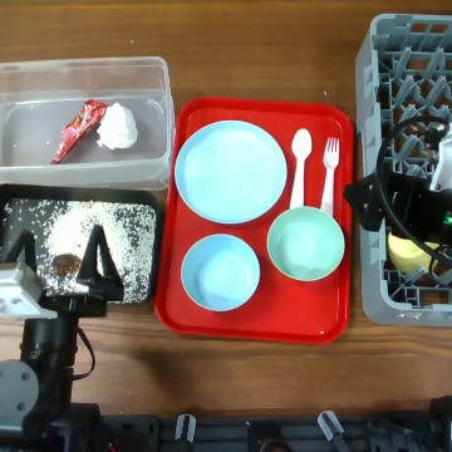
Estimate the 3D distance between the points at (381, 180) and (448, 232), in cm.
8.7
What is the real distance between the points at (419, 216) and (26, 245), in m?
0.453
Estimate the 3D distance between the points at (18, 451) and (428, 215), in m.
0.484
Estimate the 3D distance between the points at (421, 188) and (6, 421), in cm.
46.2
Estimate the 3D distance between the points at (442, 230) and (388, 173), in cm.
8.0
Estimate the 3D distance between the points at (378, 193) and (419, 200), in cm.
4.4
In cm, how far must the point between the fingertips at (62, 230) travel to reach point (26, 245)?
5.1
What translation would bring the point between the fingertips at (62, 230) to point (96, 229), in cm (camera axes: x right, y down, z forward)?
4.6, -0.2, -2.3
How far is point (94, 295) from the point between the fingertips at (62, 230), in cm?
8.8
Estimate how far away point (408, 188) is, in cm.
59.5
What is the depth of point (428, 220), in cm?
59.9
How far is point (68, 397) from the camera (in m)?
0.614
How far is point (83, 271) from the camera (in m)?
0.613
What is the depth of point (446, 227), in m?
0.582
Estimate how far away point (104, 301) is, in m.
0.660
